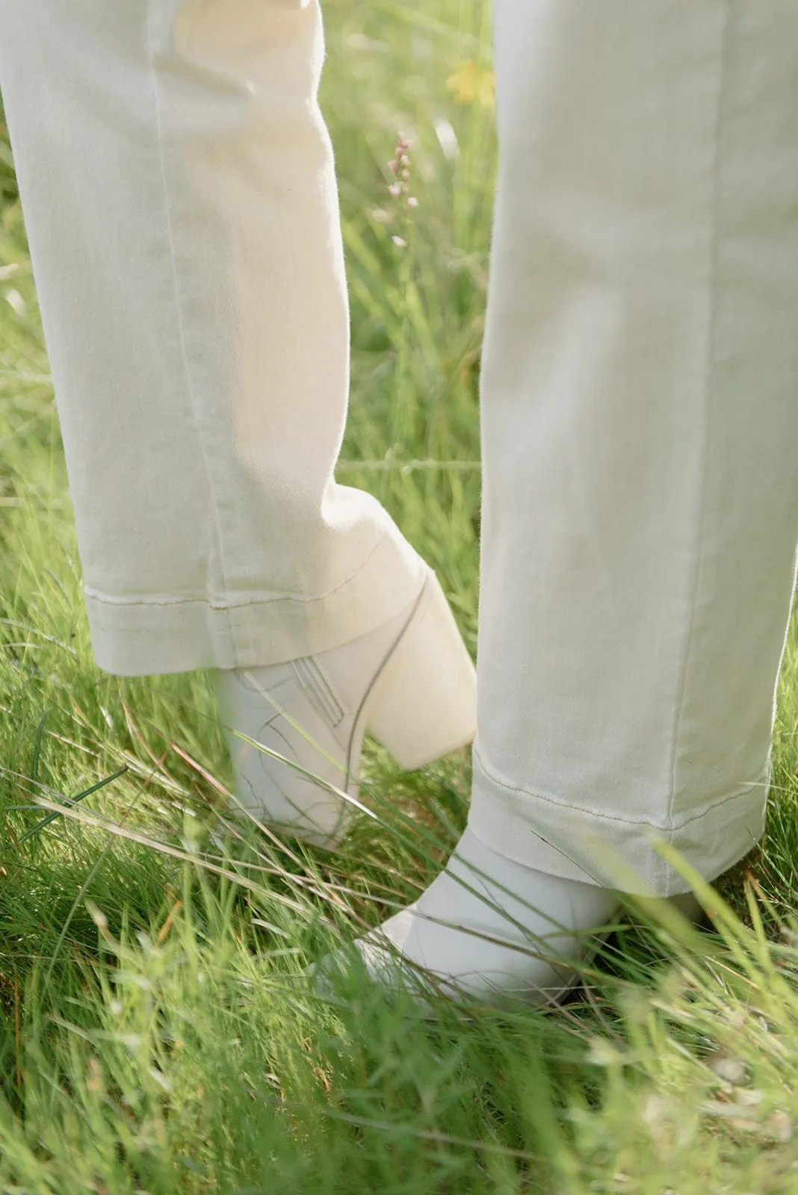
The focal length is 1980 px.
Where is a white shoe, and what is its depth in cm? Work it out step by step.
Pixel: (489, 931)
Edges: (313, 971), (696, 902)
Size in the image = sqrt((696 - 313)**2 + (971 - 902)**2) = 389 px
Actual size ~ 19.7 cm
Depth = focal length * actual size / size in the image = 1980 * 19.7 / 389 = 100.3 cm
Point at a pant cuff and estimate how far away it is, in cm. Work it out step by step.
Pixel: (249, 621)
Edges: (95, 650), (419, 591)
Size in the image = sqrt((419 - 95)**2 + (650 - 591)**2) = 329 px
Actual size ~ 17.8 cm
Depth = focal length * actual size / size in the image = 1980 * 17.8 / 329 = 107.1 cm
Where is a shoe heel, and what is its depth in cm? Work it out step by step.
Pixel: (427, 686)
Edges: (415, 768), (434, 573)
Size in the image = sqrt((434 - 415)**2 + (768 - 573)**2) = 196 px
Actual size ~ 11.4 cm
Depth = focal length * actual size / size in the image = 1980 * 11.4 / 196 = 115.2 cm
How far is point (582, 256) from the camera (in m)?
0.87
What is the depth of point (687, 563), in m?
0.90
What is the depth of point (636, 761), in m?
0.94
